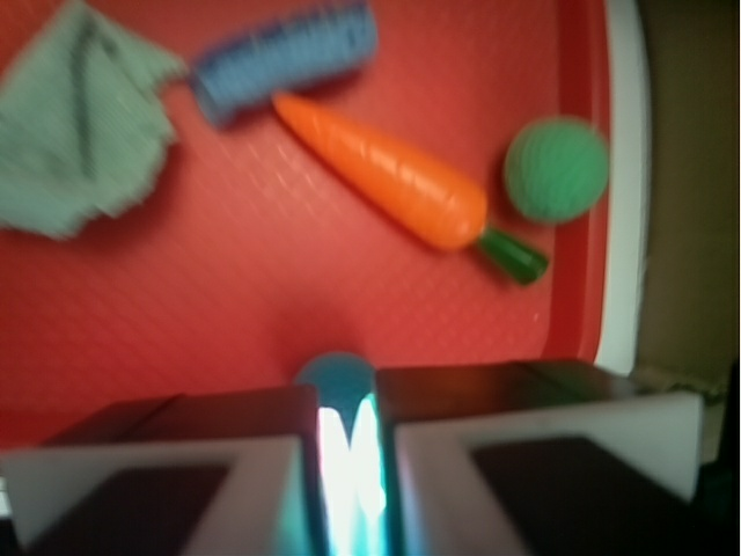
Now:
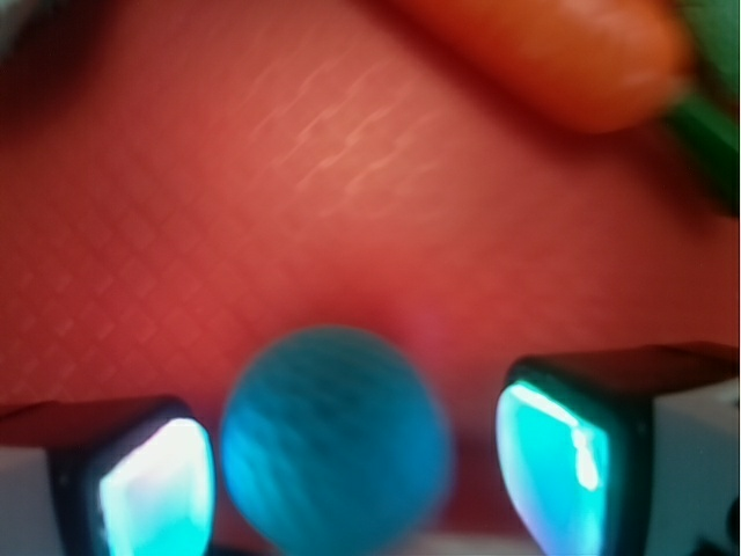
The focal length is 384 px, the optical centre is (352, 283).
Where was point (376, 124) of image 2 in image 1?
[336, 239]
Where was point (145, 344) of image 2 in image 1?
[208, 363]
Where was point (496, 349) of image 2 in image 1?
[401, 352]
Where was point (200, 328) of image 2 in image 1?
[242, 352]
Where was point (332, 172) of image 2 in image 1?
[313, 265]
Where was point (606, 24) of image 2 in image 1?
[446, 205]
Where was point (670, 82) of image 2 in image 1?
[480, 228]
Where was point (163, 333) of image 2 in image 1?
[220, 356]
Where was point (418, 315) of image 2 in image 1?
[360, 338]
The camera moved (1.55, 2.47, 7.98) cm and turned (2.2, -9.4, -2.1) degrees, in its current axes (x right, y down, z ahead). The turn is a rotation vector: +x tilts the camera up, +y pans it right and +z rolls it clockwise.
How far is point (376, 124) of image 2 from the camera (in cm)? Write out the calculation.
In image 1: (336, 239)
Lens distortion: small
Corrected for the turn = (336, 239) rotated by (-2.2, 9.4, 2.1) degrees = (401, 254)
Shift in y = 254 − 124 = 130 px
Pixels from centre = 254 − 283 = -29 px
Depth = (focal length × move down − pixels from centre × move ahead) / shift = (384 × 2.47 − (-29) × 7.98) / 130 = (948.48 − (-231.42)) / 130 = 1179.9 / 130 = 9.1 cm
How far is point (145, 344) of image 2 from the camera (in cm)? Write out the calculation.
In image 1: (208, 363)
Lens distortion: small
Corrected for the turn = (208, 363) rotated by (-2.2, 9.4, 2.1) degrees = (272, 370)
Shift in x = 272 − 145 = 127 px
Pixels from centre = 272 − 352 = -80 px
Depth = (focal length × move right − pixels from centre × move ahead) / shift = (384 × 1.55 − (-80) × 7.98) / 127 = (595.2 − (-638.4)) / 127 = 1233.6 / 127 = 9.7 cm
